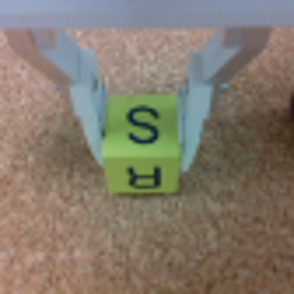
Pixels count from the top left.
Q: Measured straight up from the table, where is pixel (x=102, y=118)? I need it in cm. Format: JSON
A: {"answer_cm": 3.8}
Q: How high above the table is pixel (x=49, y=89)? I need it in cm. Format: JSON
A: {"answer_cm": 0.0}
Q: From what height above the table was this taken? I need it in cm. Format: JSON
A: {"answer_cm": 16.9}
